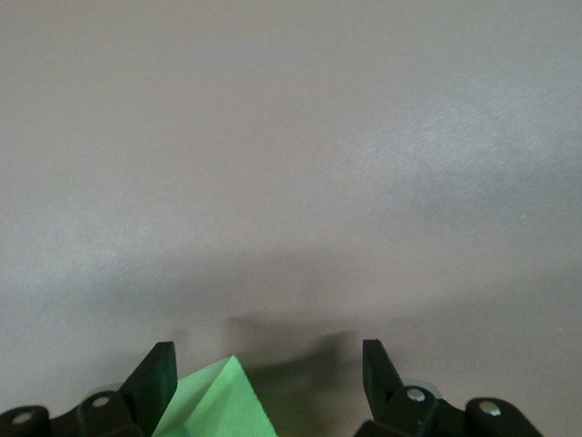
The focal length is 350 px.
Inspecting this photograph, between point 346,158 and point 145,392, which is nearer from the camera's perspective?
point 145,392

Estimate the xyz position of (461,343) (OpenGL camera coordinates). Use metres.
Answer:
(0.083, -0.061, -0.173)

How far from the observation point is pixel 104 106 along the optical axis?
18.8 centimetres

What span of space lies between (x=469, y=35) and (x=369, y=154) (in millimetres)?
75

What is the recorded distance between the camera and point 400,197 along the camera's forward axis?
0.175m

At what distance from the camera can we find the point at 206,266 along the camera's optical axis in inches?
7.21

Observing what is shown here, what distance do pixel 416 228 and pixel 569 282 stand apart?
0.077 meters

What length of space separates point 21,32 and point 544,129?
278mm

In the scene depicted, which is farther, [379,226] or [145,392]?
[379,226]

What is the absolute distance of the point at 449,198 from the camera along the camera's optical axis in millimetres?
173

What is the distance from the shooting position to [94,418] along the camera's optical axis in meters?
0.098

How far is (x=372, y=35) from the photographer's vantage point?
0.576ft

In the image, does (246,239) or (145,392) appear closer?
(145,392)

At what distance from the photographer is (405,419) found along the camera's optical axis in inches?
3.71

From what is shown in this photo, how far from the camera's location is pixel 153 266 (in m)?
0.186

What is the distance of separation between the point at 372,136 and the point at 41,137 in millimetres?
179

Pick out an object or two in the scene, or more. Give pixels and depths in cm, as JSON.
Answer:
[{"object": "green block", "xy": [213, 404], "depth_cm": 14.2}]

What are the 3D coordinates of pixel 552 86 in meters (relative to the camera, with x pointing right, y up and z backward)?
(0.125, 0.064, -0.168)
